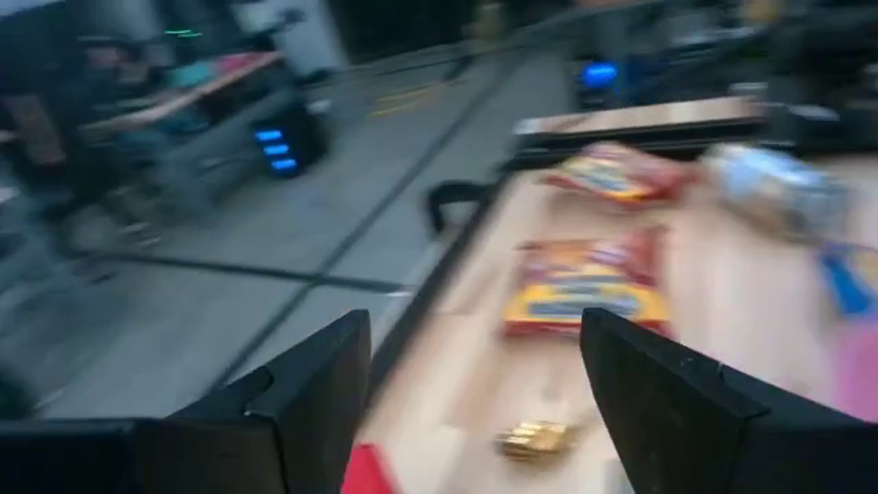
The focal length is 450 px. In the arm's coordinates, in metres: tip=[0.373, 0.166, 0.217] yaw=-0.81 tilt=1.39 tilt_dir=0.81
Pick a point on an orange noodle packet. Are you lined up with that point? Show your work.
Orange noodle packet: pixel (590, 280)
Going straight down, the gripper lands: below the image
Gap right in the image ≈ 0.067 m
Gap up in the image ≈ 0.221 m
Image right, in the arm's axes = (cos(yaw), sin(yaw)) = (cos(-0.81), sin(-0.81)) = (0.689, -0.724)
Image up, in the arm's axes = (-sin(yaw), cos(yaw)) = (0.724, 0.689)
Move = gap right · image right + gap up · image up = 0.067 · (0.689, -0.724) + 0.221 · (0.724, 0.689) = (0.206, 0.104) m
Goal = tip + move = (0.373, 0.166) + (0.206, 0.104) = (0.579, 0.270) m
Length of the move = √(0.206² + 0.104²) = 0.231 m
Lined up (within 0.02 m)? 0.231 ≥ 0.02, so no
